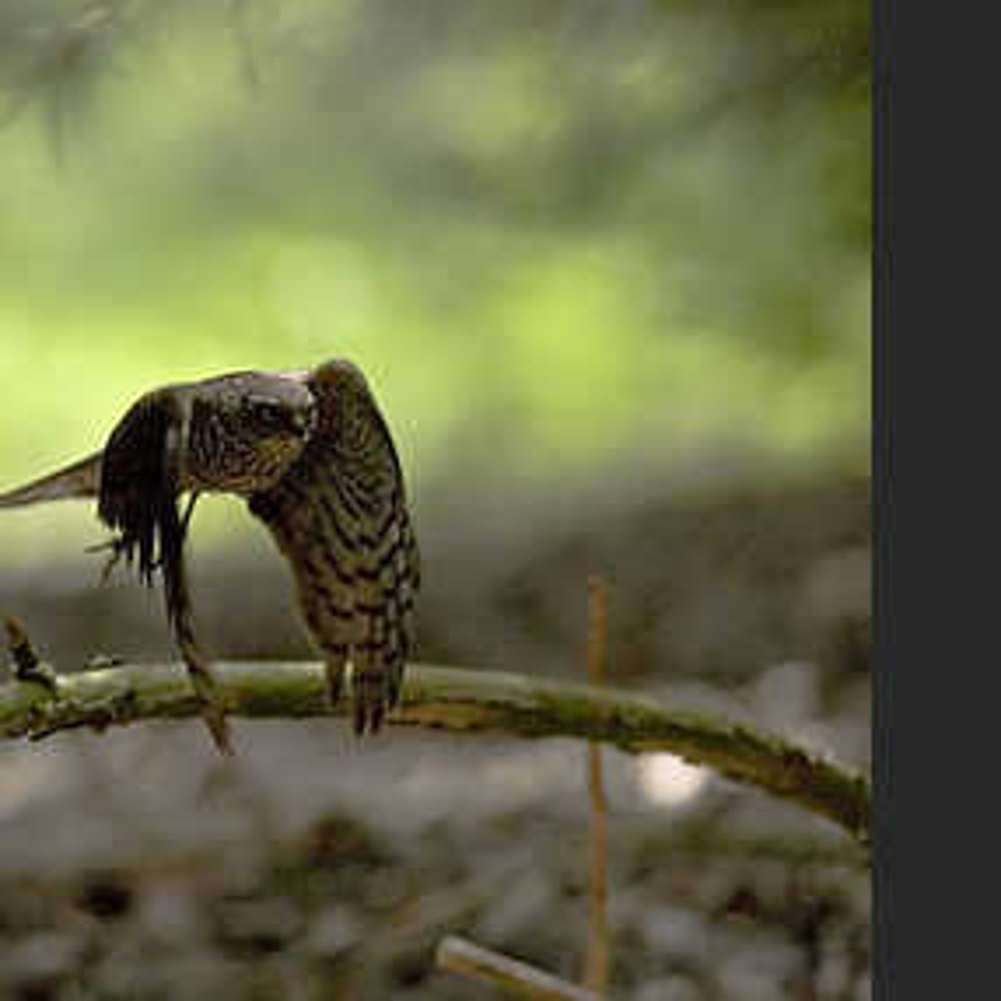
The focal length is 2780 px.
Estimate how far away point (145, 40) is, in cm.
161.8
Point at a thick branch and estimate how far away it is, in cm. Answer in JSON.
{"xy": [134, 705], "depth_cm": 151.3}
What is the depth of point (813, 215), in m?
1.77
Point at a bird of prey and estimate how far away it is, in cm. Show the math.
Pixel: (288, 491)
Endpoints: (117, 428), (414, 600)
Size in the image = sqrt((414 - 117)^2 + (600 - 428)^2) = 343 px
True size ≈ 19.4 cm
Distance from the camera = focal length * true size / size in the image = 2780 * 19.4 / 343 = 157.2 cm
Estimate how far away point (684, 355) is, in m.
1.75
